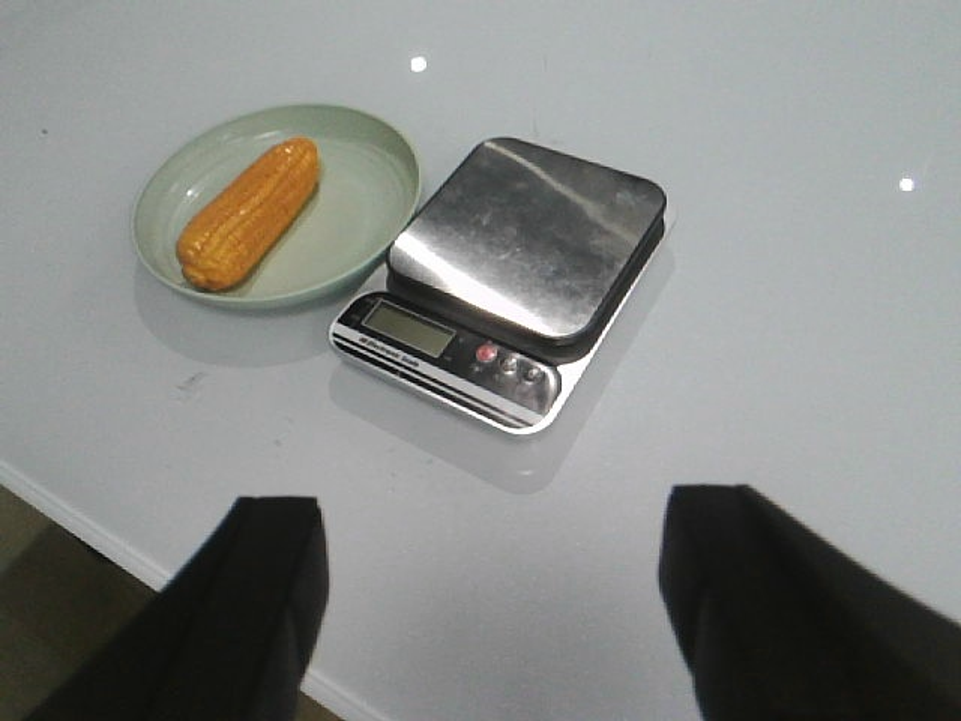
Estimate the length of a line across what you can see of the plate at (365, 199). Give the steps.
True size ≈ 19.3 cm
Edge pixels: (136, 241), (419, 173)
Size in the image = √((419 - 136)² + (241 - 173)²) = 291 px
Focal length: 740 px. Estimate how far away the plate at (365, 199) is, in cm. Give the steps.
Distance from the camera = focal length × true size / size in the image = 740 × 19.3 / 291 = 49.1 cm
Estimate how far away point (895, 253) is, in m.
0.47
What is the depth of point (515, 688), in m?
0.33
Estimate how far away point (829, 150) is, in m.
0.53
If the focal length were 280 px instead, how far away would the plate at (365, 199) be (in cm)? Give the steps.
Distance from the camera = focal length × true size / size in the image = 280 × 19.3 / 291 = 18.6 cm
